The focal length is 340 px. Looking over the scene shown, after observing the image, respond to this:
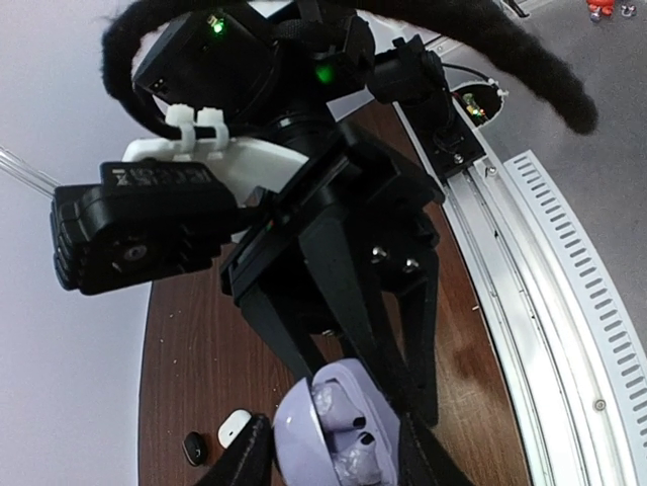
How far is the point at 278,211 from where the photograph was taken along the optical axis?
132 millimetres

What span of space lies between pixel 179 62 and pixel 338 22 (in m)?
0.123

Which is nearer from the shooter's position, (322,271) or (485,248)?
(322,271)

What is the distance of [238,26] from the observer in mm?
134

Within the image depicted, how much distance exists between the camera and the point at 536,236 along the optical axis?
303 millimetres

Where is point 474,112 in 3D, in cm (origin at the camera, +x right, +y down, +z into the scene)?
(19.5, -19.3, 41.2)

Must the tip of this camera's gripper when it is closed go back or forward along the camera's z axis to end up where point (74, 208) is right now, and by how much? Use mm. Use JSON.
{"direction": "back", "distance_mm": 26}

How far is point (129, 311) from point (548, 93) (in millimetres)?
936

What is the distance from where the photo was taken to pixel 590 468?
0.610 ft

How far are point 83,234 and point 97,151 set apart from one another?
759 mm

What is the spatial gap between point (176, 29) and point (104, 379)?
74.6cm

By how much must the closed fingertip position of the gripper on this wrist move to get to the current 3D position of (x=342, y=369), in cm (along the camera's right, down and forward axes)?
(0.2, -1.7, 1.0)

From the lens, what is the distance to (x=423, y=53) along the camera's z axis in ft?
1.076

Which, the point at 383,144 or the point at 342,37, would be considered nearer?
the point at 383,144

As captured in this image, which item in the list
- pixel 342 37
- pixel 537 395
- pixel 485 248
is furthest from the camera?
pixel 485 248

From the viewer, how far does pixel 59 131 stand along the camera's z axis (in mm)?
550

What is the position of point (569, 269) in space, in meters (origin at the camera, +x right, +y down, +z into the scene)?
(0.225, 0.015, 0.269)

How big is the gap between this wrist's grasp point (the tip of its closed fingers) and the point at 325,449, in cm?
0.7

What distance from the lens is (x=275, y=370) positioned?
1.417ft

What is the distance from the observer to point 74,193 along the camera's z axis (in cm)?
7.0

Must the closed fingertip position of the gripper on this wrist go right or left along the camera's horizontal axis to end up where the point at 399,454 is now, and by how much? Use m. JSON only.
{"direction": "right", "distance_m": 0.019}

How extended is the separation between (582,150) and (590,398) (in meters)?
0.259

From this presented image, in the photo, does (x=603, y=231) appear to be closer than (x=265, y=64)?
No

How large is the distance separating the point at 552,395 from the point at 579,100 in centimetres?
34.4

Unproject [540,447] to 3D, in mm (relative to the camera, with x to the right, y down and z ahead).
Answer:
(179, 165, 222)

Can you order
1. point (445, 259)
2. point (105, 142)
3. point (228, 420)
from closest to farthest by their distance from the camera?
1. point (445, 259)
2. point (228, 420)
3. point (105, 142)

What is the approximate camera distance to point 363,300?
4.14 inches
